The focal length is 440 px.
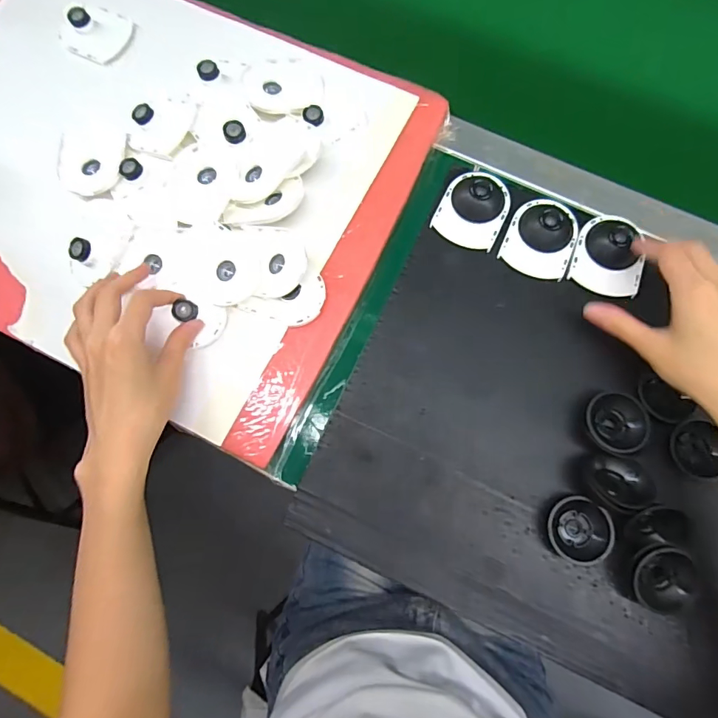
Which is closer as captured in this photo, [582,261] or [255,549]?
[582,261]

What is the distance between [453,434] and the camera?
0.363 metres

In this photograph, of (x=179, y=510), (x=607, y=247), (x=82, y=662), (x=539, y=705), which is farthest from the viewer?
(x=179, y=510)

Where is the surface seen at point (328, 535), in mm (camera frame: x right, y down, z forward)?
(-23, 139, 344)

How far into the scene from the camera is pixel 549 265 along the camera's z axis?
1.270ft

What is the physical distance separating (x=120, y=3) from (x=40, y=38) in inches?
3.52

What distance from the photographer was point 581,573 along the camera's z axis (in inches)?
12.99

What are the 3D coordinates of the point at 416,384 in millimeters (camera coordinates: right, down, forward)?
(51, 22, 373)

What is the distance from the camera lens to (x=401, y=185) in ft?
1.366

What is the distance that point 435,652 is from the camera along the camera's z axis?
40.8 cm

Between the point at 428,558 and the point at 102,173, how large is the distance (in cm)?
44.5

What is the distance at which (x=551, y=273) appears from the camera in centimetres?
38.7

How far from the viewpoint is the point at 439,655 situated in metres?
0.406

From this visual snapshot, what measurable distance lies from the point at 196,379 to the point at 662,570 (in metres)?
0.397

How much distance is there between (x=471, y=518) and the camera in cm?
34.5

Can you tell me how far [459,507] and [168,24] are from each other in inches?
21.72

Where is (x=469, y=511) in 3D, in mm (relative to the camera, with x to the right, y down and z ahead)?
(90, 123, 346)

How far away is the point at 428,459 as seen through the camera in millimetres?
359

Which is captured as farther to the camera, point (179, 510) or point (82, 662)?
point (179, 510)

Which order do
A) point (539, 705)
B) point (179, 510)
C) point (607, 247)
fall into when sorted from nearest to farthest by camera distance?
point (607, 247) < point (539, 705) < point (179, 510)

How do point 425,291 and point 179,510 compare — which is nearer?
point 425,291

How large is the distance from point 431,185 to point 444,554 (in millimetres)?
331

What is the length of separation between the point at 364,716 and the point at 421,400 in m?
0.241
